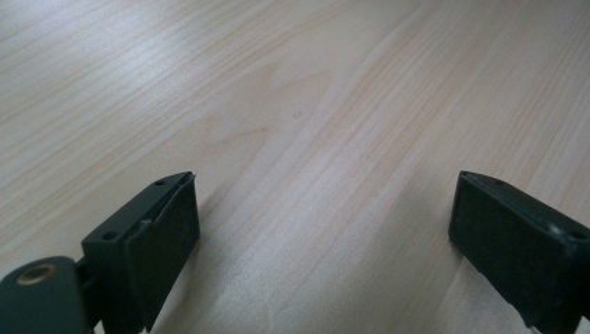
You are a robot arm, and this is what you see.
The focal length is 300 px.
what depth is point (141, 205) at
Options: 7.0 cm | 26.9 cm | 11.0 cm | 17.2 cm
7.0 cm
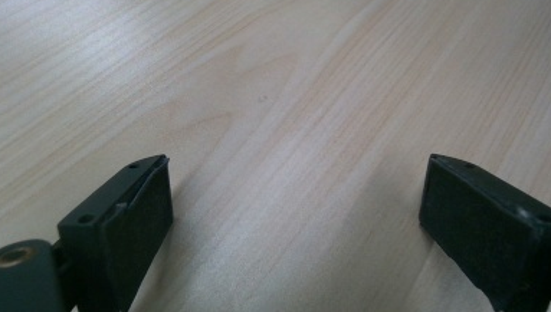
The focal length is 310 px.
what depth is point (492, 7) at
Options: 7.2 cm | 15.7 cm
15.7 cm
